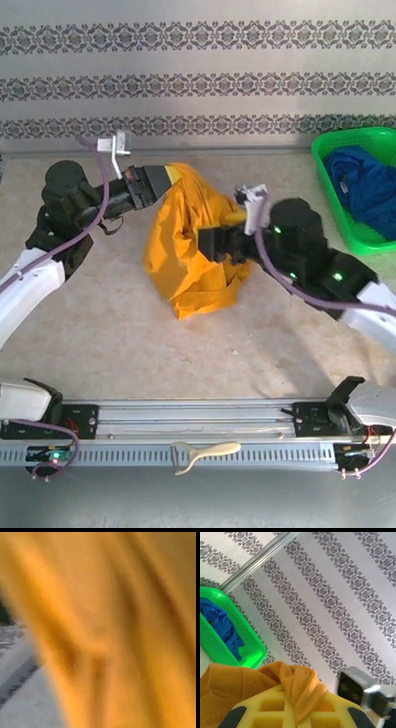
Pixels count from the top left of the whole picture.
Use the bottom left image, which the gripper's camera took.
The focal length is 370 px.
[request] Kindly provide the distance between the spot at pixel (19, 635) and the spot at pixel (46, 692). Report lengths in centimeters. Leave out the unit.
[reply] 16.5
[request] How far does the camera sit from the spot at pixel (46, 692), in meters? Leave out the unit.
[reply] 0.678
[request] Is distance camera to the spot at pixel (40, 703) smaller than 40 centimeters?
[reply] nope
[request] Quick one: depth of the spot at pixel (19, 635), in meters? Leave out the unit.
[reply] 0.791
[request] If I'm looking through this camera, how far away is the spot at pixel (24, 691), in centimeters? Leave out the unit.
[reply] 71.4
